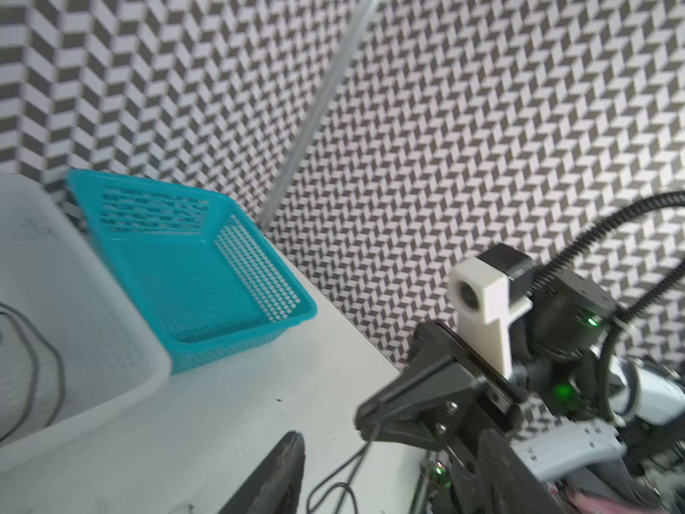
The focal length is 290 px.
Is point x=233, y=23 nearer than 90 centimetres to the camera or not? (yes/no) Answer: Yes
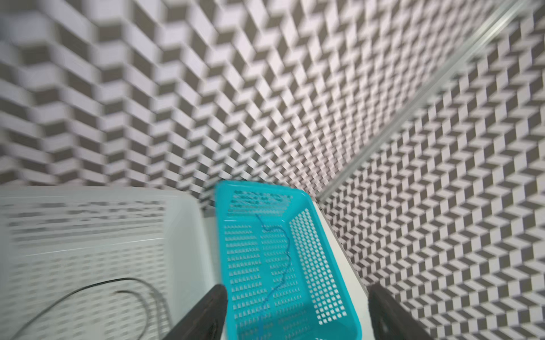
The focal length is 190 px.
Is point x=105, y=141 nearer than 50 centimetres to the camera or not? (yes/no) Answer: Yes
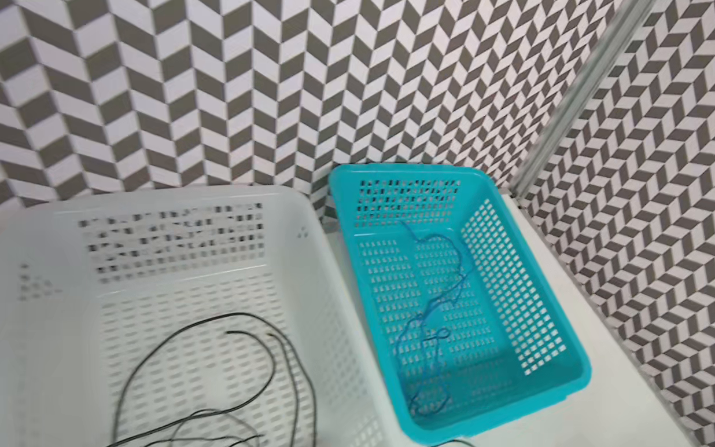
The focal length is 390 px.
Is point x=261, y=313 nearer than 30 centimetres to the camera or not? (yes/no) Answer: No
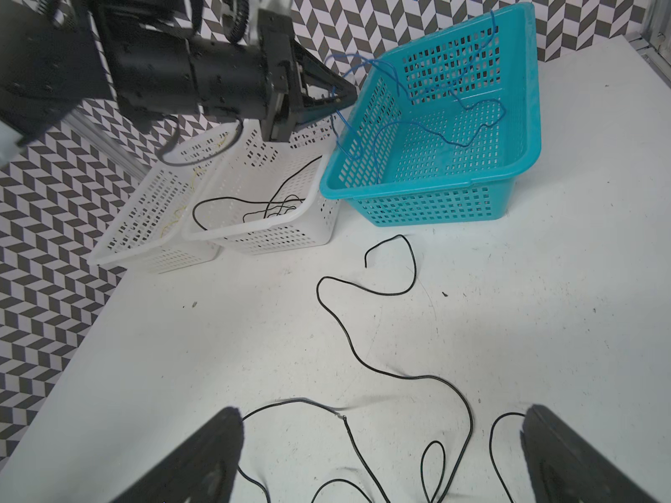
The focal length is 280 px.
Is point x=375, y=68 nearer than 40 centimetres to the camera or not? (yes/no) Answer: No
